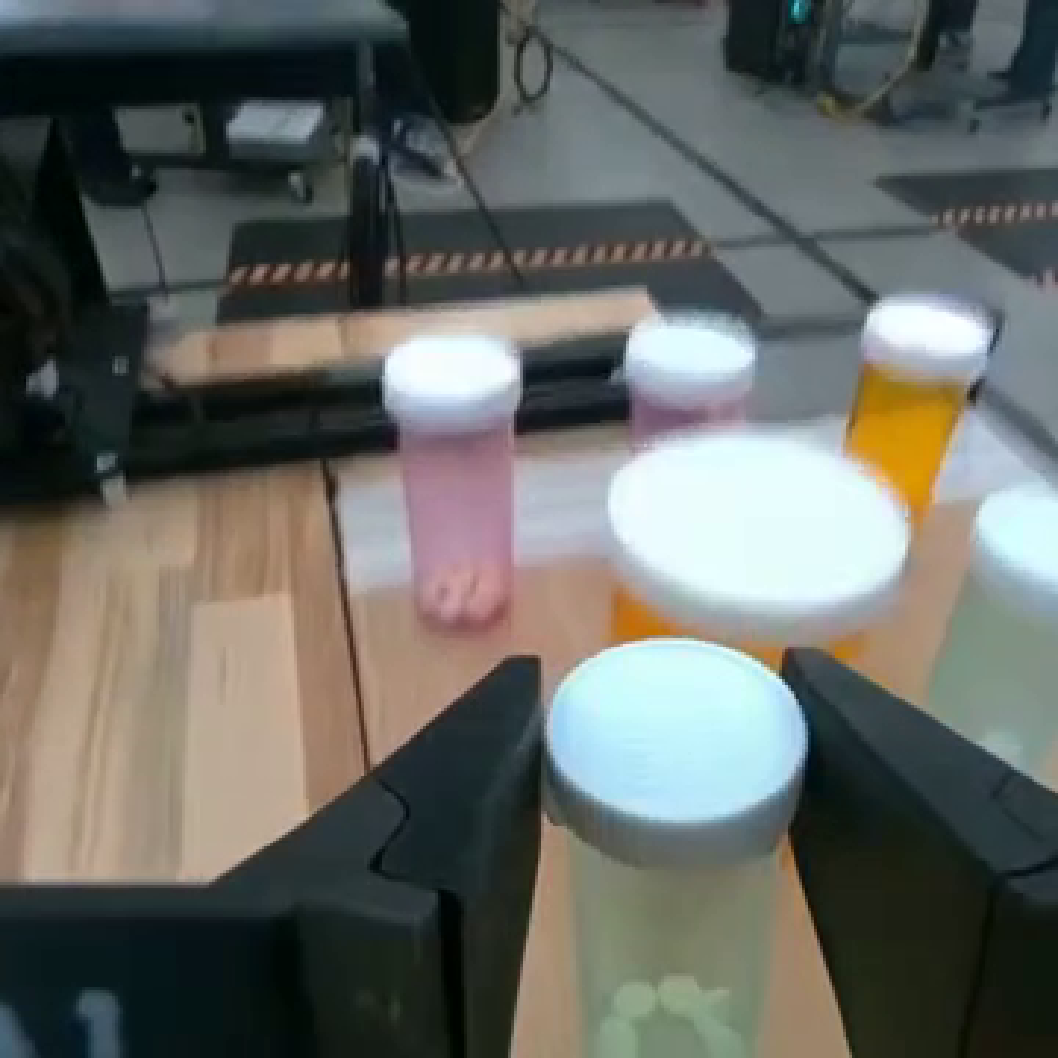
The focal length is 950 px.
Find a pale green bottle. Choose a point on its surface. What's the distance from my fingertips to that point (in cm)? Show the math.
Where the fingertips would meet: at (658, 693), depth ≈ 10.9 cm
Pale green bottle: at (677, 750), depth ≈ 9.2 cm
Forward = object depth - fingertip depth = 9.2 - 10.9 = -1.7 cm
Right of the fingertips ≈ 0.0 cm
Down from the fingertips ≈ 0.3 cm
Distance = √(forward² + right² + down²) = √((-1.7)² + 0.0² + 0.3²) = 1.7 cm
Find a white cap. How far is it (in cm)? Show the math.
Location: (677, 853)
Edge pixels: (545, 752), (806, 752)
Apparent size = 806 - 545 = 261 px
Physical size ≈ 2.5 cm
Depth = focal length · physical size / apparent size = 950 · 2.5 / 261 = 9.1 cm
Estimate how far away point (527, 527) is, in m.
0.489
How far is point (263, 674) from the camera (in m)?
0.402
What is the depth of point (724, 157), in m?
3.733
